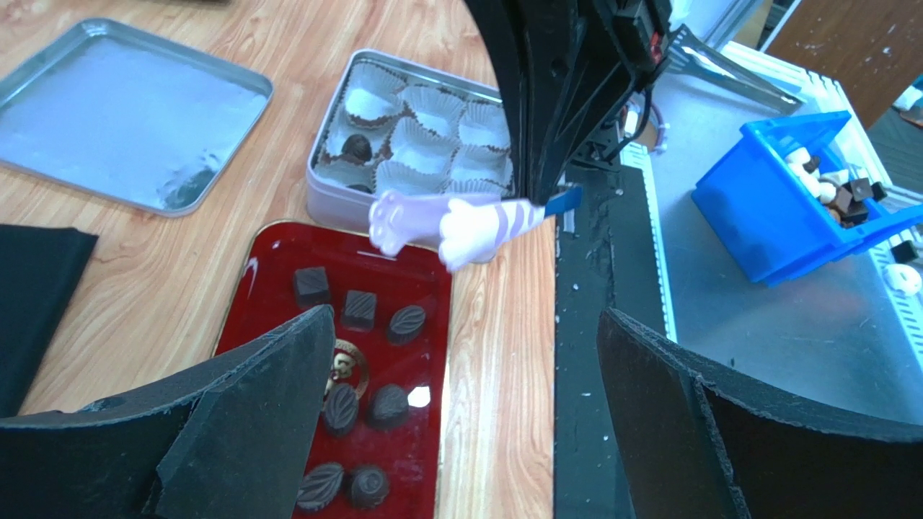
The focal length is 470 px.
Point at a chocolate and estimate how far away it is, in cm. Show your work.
Position in the image: (408, 319)
Endpoints: (399, 344), (413, 305)
Apparent size = √((413 - 399)² + (344 - 305)²) = 41 px
Actual size ≈ 3.3 cm
Distance from the camera = focal length × actual size / apparent size = 470 × 3.3 / 41 = 37.8 cm
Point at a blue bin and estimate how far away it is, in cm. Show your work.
Position in the image: (776, 229)
Endpoints: (751, 122), (844, 256)
Apparent size = √((844 - 751)² + (256 - 122)²) = 163 px
Actual size ≈ 16.1 cm
Distance from the camera = focal length × actual size / apparent size = 470 × 16.1 / 163 = 46.4 cm
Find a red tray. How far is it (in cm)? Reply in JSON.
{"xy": [408, 280], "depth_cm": 40.9}
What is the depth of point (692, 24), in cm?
76.2
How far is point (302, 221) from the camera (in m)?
0.393
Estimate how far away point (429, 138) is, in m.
0.465
